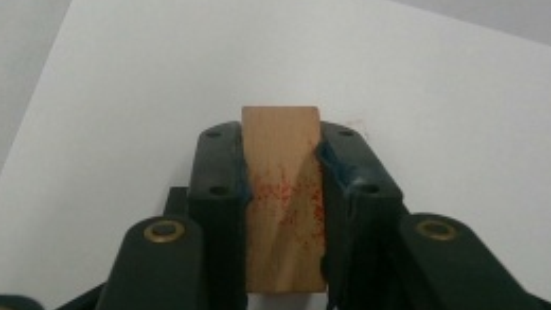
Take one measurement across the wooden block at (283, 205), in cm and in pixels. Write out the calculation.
Physical span ≈ 3.9 cm
Opposite edges: (281, 106), (286, 293)
Span in the image = sqrt((286 - 281)^2 + (293 - 106)^2) = 187 px
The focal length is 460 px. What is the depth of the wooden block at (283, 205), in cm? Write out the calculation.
Distance from the camera = focal length * physical span / span in the image = 460 * 3.9 / 187 = 9.6 cm
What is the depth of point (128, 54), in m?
0.115
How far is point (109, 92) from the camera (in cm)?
11.4
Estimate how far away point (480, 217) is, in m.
0.111
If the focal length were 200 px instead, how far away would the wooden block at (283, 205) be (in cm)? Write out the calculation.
Distance from the camera = focal length * physical span / span in the image = 200 * 3.9 / 187 = 4.2 cm
